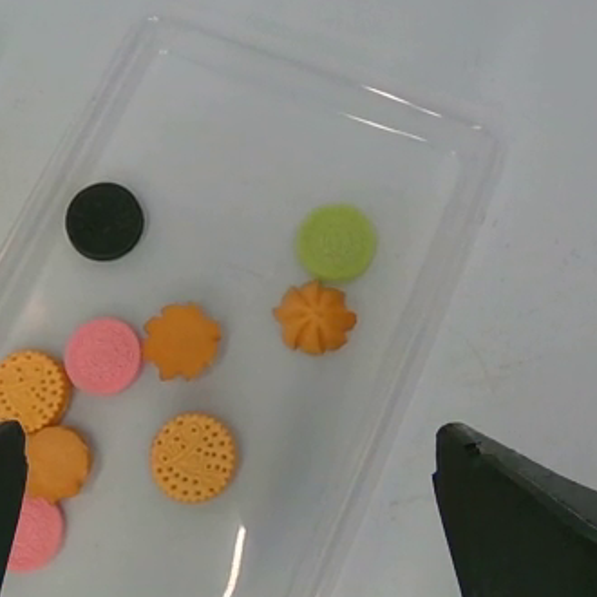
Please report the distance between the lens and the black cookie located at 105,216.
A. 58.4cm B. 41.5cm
B
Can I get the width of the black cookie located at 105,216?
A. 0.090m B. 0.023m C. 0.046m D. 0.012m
C
